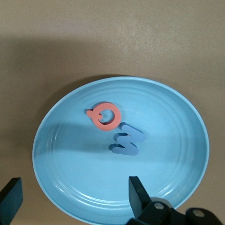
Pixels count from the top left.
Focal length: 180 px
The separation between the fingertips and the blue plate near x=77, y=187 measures eight centimetres.
